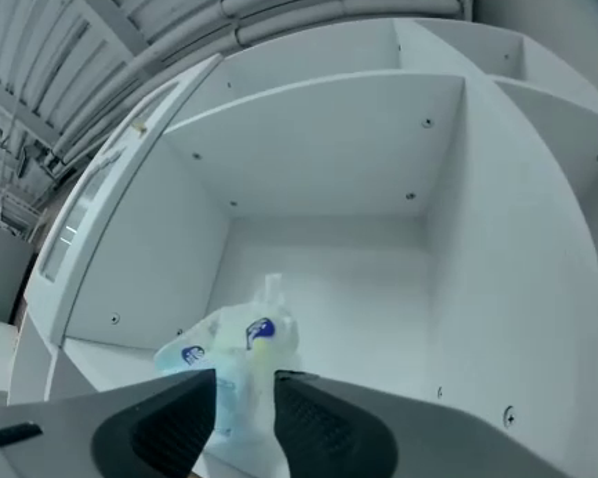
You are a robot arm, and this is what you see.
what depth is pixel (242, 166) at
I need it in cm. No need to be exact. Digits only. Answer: 31
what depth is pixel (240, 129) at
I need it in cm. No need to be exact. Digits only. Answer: 25
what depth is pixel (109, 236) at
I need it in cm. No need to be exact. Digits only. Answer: 18
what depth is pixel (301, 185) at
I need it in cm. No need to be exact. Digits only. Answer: 34
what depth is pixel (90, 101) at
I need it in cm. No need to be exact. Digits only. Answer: 88
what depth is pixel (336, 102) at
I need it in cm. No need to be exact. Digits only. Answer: 22
